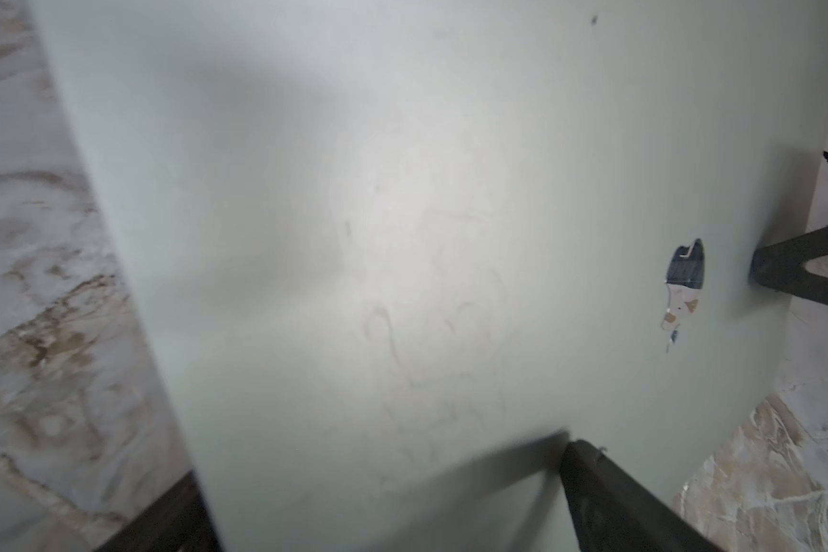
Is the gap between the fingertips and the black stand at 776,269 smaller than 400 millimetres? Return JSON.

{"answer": true}

